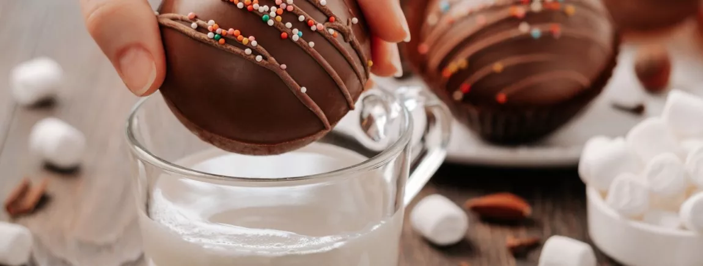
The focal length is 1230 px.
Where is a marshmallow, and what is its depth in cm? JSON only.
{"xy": [439, 220], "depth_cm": 39.8}
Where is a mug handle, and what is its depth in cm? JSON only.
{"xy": [429, 137], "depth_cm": 37.7}
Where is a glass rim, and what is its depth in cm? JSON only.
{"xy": [216, 177], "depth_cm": 30.4}
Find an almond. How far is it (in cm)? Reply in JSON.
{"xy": [500, 206], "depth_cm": 41.5}
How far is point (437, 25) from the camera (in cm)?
43.7
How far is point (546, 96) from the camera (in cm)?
42.9
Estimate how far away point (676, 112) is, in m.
0.40
